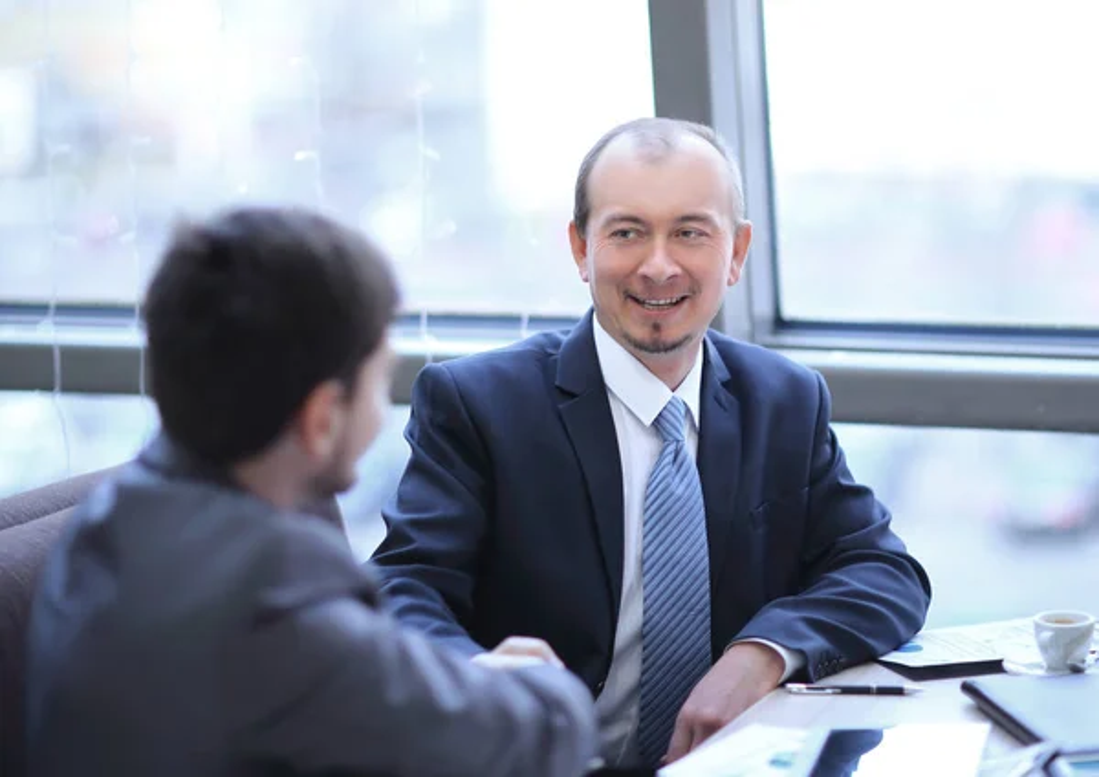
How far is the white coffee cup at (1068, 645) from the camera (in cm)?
254.9
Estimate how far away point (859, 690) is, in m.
2.564
